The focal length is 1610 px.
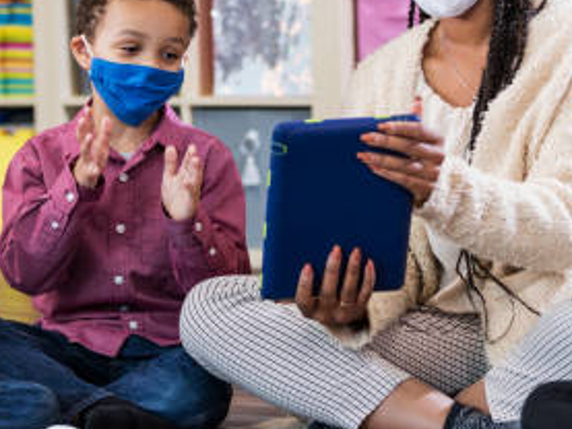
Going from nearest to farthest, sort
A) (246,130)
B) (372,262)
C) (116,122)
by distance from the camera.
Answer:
(372,262) < (116,122) < (246,130)

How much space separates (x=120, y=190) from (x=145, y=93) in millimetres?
149

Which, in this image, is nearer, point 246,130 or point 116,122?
point 116,122

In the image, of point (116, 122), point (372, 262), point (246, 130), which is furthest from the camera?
point (246, 130)

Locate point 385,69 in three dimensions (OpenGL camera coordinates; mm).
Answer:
(138, 203, -2237)

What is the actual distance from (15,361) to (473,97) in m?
0.73

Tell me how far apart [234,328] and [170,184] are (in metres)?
0.21

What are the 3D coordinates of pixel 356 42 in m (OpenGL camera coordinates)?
(0.17, 0.43, -3.95)

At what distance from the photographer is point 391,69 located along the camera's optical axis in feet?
7.32

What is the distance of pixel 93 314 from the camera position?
7.68 ft

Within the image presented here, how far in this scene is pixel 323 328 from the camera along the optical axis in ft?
6.85

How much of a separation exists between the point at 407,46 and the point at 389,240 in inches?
16.8

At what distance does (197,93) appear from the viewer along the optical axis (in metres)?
4.10

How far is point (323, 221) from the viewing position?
188 centimetres

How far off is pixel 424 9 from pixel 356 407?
0.55 metres

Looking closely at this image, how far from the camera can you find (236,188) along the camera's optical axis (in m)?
2.35

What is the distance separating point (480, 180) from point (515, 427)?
32 centimetres

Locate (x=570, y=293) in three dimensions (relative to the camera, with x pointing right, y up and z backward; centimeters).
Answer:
(36, -10, -203)

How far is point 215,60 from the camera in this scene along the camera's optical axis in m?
4.08

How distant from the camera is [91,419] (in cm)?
209

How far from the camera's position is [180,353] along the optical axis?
2.25 m

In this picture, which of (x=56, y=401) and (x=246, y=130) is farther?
(x=246, y=130)

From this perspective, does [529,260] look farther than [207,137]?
No
